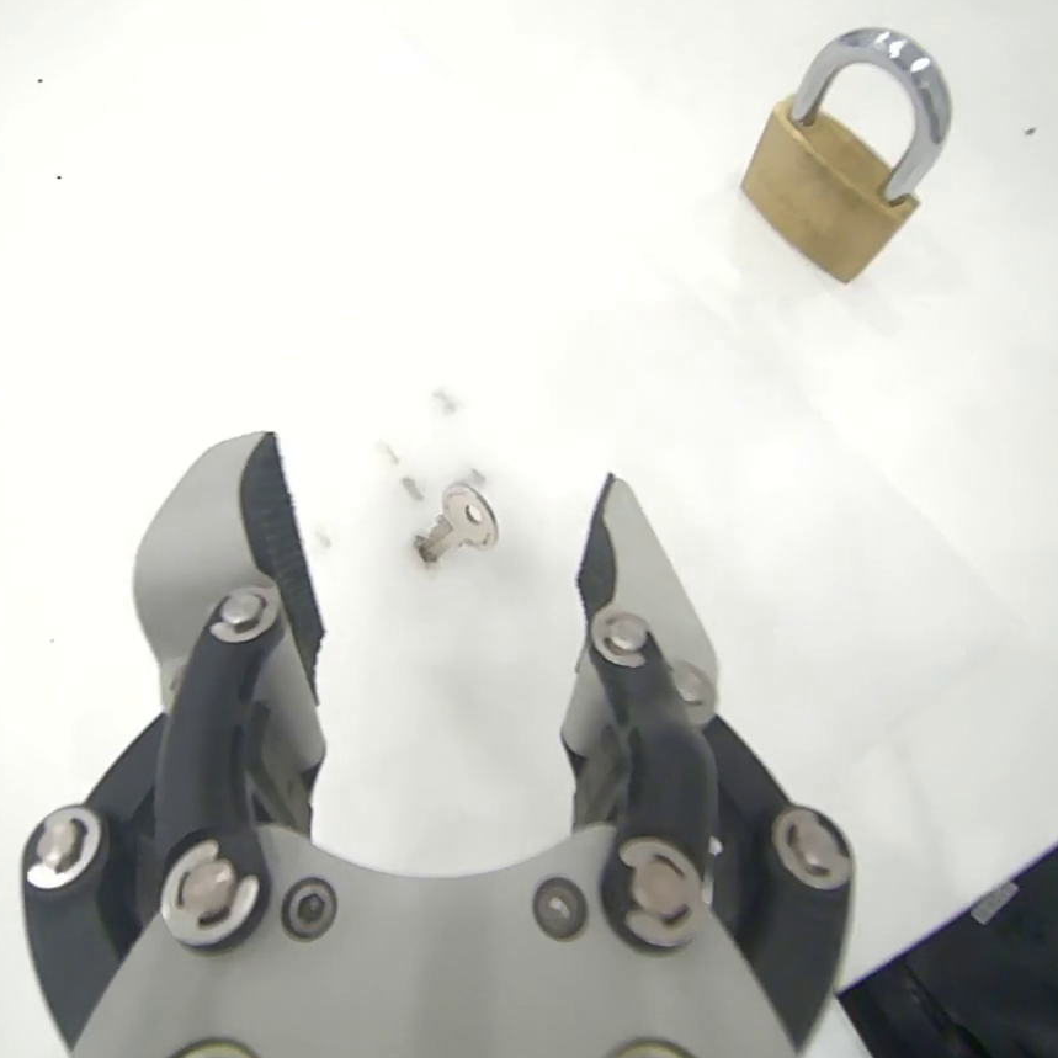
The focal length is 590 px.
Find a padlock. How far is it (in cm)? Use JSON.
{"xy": [818, 182], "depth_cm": 15.2}
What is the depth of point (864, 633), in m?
0.153
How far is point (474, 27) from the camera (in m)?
0.209
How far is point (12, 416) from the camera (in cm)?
21.5
